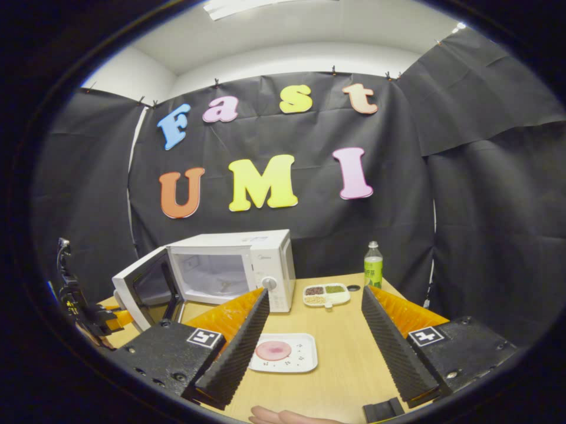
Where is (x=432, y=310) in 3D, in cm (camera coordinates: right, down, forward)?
(86.1, 67.1, 70.9)

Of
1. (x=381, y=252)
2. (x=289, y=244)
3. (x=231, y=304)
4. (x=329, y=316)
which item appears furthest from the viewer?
(x=381, y=252)

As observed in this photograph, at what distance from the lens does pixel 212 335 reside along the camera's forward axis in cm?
6.6

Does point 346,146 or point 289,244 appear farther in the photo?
point 346,146

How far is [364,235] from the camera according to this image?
0.855 metres

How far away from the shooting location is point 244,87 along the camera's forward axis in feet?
3.110

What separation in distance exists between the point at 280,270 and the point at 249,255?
0.106m

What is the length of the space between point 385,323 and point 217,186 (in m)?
1.001

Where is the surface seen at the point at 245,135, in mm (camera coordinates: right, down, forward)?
(-217, -477, 950)

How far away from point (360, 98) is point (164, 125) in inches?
48.52

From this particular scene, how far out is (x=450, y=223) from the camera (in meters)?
0.623

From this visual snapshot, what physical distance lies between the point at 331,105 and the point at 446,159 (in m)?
0.706

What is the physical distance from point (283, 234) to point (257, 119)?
2.433 ft

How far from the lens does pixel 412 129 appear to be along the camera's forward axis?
0.801 metres

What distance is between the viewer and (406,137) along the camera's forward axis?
0.810 m

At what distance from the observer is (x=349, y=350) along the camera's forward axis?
294 mm

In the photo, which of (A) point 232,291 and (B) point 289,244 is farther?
(B) point 289,244

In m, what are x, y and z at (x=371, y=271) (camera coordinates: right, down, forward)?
(0.283, 0.220, 0.535)

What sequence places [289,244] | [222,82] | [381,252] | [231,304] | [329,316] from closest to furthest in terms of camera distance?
1. [231,304]
2. [329,316]
3. [289,244]
4. [381,252]
5. [222,82]

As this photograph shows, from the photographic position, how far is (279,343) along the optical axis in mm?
355

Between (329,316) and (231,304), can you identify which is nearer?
(231,304)

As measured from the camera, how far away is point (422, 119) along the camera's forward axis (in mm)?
714

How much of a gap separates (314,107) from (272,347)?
3.933 feet
